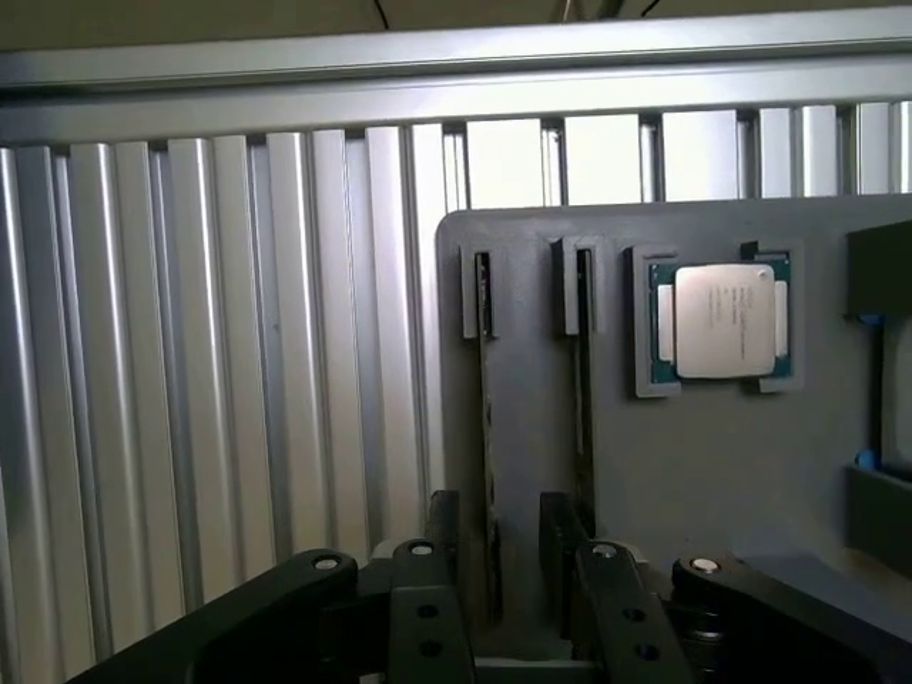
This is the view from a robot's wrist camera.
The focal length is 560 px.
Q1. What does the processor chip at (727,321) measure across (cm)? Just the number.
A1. 4.0

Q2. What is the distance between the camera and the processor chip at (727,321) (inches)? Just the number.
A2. 8.1

